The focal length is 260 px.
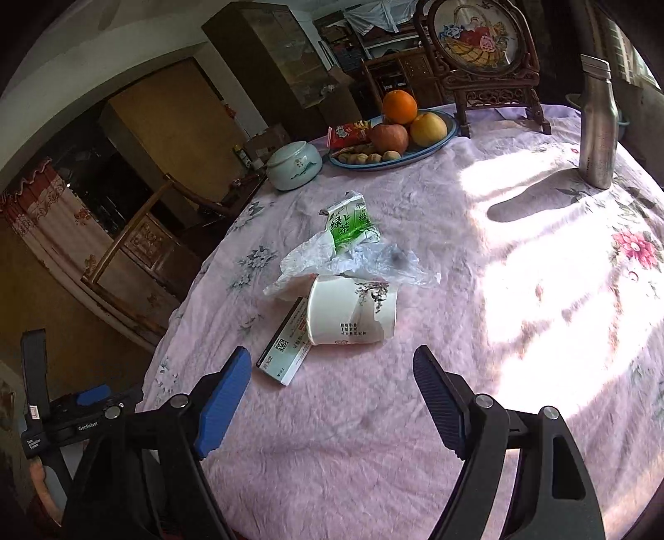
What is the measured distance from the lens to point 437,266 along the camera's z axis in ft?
0.900

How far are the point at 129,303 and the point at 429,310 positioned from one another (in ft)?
5.923

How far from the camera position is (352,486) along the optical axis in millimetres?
171

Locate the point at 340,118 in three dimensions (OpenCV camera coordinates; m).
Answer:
(0.077, -1.707, 2.264)

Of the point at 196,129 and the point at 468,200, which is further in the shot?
the point at 196,129

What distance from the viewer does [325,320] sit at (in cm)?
24.1

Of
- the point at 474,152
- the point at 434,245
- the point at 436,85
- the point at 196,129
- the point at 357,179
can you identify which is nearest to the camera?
the point at 434,245

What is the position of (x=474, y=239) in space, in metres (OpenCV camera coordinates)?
(0.170, -0.053, 0.272)

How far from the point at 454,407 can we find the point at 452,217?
299 mm

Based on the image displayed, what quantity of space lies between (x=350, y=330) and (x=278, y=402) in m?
0.118

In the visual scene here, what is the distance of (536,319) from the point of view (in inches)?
7.28

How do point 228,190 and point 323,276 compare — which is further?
point 228,190

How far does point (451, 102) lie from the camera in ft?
3.210

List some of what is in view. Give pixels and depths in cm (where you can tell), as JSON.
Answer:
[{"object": "flat white carton box", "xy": [286, 344], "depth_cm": 27.6}, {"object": "framed embroidery stand", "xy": [477, 54]}, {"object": "tipped white paper cup", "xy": [353, 312], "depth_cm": 23.7}, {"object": "crumpled clear plastic bag", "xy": [332, 261]}, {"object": "lidded ceramic jar", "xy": [292, 164], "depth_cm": 52.2}, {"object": "green tea carton", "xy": [348, 224], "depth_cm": 36.2}]

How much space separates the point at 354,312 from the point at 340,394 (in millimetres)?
83

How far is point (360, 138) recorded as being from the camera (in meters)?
0.524

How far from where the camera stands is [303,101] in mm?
1949

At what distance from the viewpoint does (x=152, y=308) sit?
4.844 feet
